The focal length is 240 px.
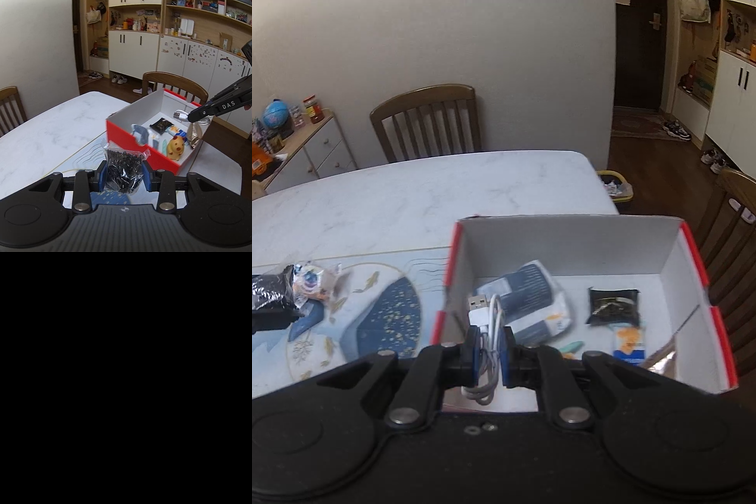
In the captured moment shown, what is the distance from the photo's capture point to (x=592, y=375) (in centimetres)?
7.6

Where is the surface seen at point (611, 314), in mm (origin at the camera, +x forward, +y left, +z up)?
(257, -125, -71)

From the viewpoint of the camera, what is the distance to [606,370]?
0.074m

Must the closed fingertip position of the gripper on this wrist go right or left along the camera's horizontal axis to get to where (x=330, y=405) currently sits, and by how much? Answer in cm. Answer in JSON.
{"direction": "left", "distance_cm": 4.3}

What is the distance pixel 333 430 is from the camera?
0.037 m

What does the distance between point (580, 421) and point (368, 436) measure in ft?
0.174

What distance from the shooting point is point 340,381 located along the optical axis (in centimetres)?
6.3

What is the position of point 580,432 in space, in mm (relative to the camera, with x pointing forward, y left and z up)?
(47, -20, -45)

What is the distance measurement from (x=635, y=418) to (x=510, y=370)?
0.177 ft

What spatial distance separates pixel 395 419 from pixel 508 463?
0.030 metres

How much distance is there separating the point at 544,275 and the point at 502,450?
0.822ft

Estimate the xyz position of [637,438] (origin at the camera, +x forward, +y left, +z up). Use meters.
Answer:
(0.040, -0.033, -0.044)

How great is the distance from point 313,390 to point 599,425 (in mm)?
83

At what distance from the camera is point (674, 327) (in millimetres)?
246

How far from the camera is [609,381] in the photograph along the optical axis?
0.220ft

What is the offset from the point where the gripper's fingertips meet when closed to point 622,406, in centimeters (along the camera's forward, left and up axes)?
(-7.5, -3.9, -0.3)

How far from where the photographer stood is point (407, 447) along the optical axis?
3.9 cm

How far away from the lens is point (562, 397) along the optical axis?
61mm

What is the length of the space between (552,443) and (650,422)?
0.089ft

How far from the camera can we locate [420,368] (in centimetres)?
7.5

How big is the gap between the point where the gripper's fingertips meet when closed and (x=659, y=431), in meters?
0.099
